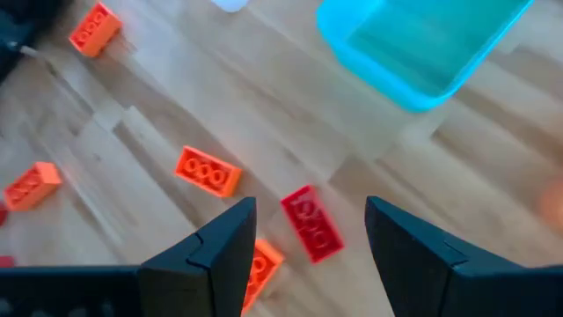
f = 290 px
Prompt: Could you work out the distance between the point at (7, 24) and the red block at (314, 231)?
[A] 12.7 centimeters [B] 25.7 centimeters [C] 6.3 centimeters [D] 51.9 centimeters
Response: [D] 51.9 centimeters

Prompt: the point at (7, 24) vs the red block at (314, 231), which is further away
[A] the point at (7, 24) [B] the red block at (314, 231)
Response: [A] the point at (7, 24)

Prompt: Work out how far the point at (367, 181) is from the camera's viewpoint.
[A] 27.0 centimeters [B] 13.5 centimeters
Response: [A] 27.0 centimeters

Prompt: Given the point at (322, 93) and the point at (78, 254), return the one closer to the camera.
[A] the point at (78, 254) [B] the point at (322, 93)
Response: [B] the point at (322, 93)

